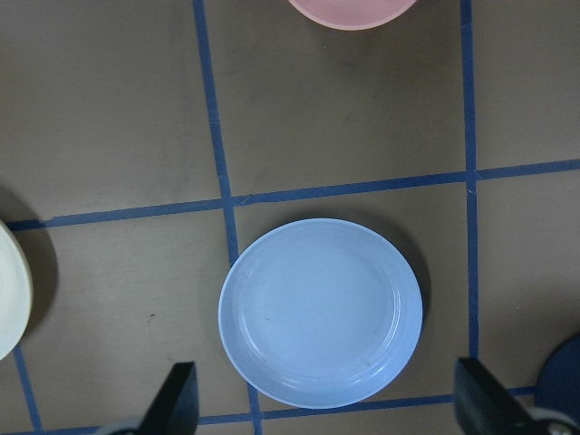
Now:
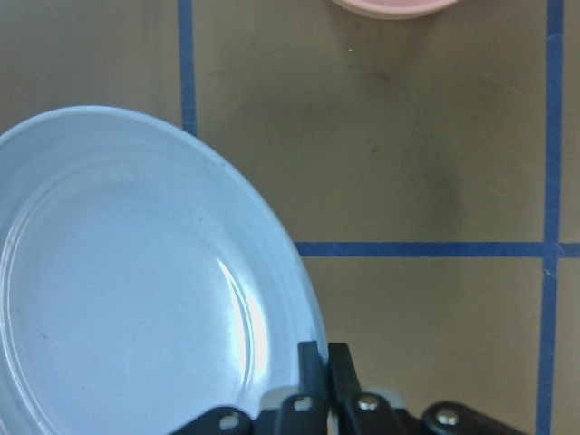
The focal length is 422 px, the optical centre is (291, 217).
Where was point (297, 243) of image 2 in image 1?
[299, 190]
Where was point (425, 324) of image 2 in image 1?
[391, 235]
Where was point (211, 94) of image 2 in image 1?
[227, 89]
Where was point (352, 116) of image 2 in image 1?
[329, 96]
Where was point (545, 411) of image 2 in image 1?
[474, 284]
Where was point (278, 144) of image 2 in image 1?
[279, 121]
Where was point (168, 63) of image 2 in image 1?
[192, 68]
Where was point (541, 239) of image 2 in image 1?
[464, 169]
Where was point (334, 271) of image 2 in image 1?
[327, 206]
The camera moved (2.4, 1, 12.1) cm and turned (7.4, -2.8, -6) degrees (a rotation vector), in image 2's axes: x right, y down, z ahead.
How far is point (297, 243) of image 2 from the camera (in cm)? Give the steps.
Match in image 1: (299, 190)
Lens distortion: small
With the camera's turn undone = (299, 190) rotated by (-7.4, 2.8, 6) degrees = (320, 247)
Shift in x = 320 - 297 = 23 px
Pixels from centre = 320 - 291 = 29 px
Depth = (focal length * move right - pixels from centre * move ahead) / shift = (422 * 2.4 - 29 * 12.1) / 23 = (1012.8 - 350.9) / 23 = 661.9 / 23 = 28.8 cm
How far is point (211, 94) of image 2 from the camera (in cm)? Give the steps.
Match in image 1: (227, 89)
Lens distortion: small
With the camera's turn undone = (227, 89) rotated by (-7.4, 2.8, 6) degrees = (260, 142)
Shift in x = 260 - 211 = 49 px
Pixels from centre = 260 - 291 = -31 px
Depth = (focal length * move right - pixels from centre * move ahead) / shift = (422 * 2.4 - (-31) * 12.1) / 49 = (1012.8 - (-375.1)) / 49 = 1387.9 / 49 = 28.3 cm
